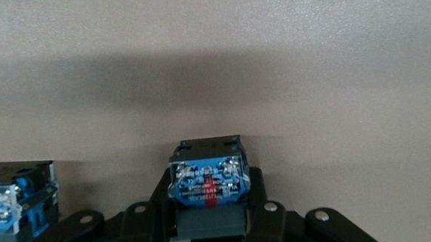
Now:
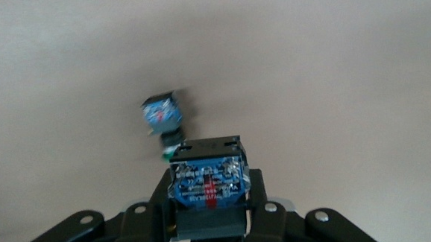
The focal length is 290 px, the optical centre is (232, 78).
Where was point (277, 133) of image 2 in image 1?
out of view
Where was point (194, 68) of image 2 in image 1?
[107, 126]
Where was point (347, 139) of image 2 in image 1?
out of view
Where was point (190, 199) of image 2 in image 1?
moved
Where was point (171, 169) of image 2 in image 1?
on the gripper
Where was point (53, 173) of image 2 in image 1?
out of view
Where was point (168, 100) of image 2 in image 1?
[17, 185]
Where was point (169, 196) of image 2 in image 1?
on the gripper
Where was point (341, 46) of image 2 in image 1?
[426, 153]
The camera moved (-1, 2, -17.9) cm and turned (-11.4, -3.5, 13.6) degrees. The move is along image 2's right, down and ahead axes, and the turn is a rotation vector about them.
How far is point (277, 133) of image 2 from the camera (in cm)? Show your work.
Same point in image 1: out of view, so can't triangulate
Depth by eye ~ 36.6 cm
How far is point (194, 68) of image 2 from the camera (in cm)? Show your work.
Same point in image 1: (107, 126)
Lens distortion: small
Without the rotation = (107, 126) rotated by (11.4, 3.5, -13.6) degrees = (137, 93)
Disparity in x = 137 - 194 = -57 px
Pixels from centre = 137 - 232 = -95 px
Depth = (focal length * move right - pixels from centre * move ahead) / disparity = (290 * (-1) - (-95) * (-17.9)) / (-57) = (-290 - 1700.5) / (-57) = -1990.5 / (-57) = 34.9 cm
